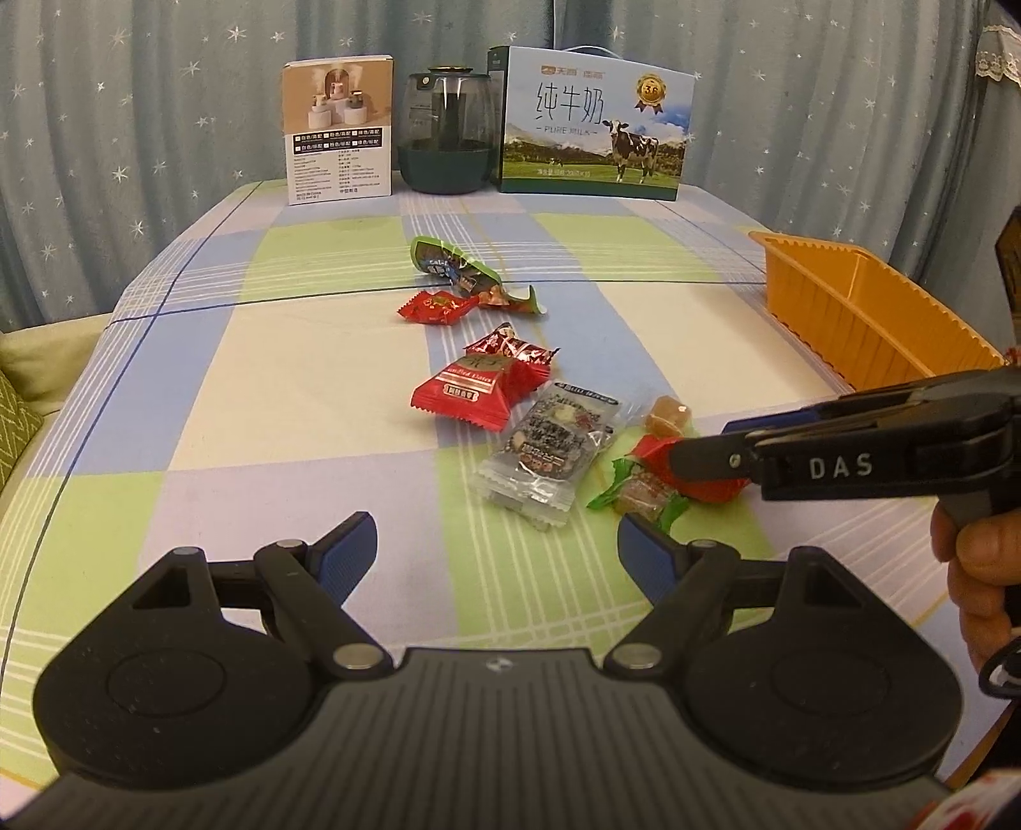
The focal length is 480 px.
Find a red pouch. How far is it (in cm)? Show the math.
Position in the image: (441, 306)
Endpoints: (401, 306), (472, 308)
Span in pixels = sqrt((472 - 401)**2 + (308 - 306)**2) = 71 px
Actual span ~ 5.0 cm
Depth = focal length * actual span / span in pixels = 480 * 5.0 / 71 = 33.8 cm
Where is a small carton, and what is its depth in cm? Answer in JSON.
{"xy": [338, 102], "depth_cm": 46.3}
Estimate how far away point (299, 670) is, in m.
0.054
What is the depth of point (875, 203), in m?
0.860
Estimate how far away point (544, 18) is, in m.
0.555
